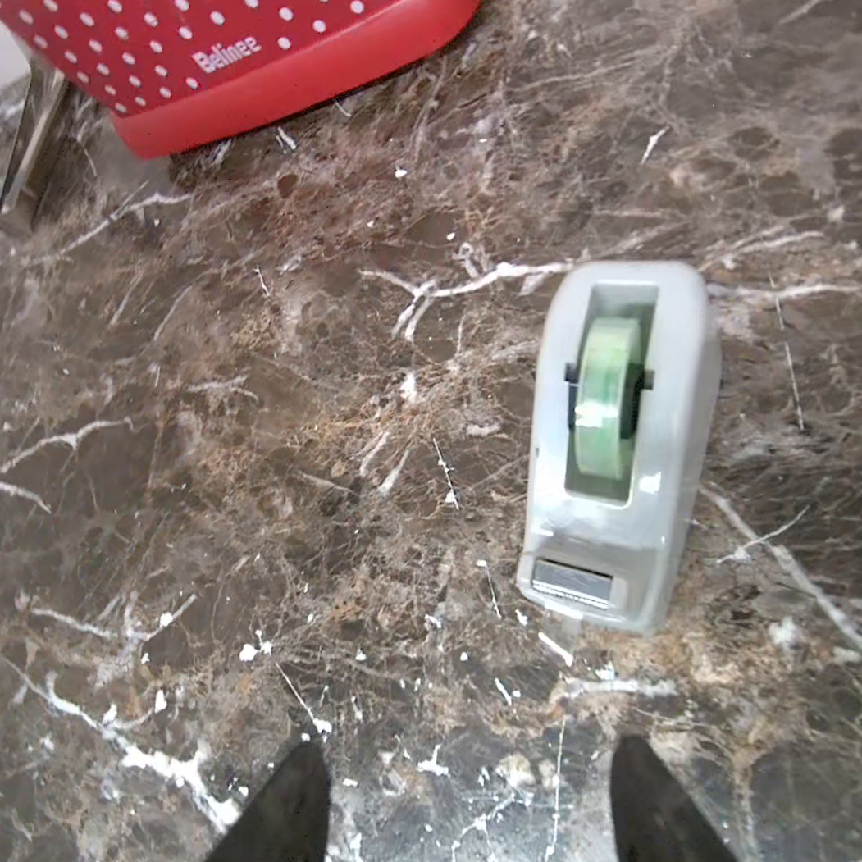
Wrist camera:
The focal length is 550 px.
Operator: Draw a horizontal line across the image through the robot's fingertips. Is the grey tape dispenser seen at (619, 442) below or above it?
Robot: Above
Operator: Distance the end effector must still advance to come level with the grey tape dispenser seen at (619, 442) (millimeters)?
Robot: About 94 mm
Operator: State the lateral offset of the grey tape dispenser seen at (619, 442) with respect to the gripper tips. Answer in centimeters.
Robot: 4.6 cm to the right
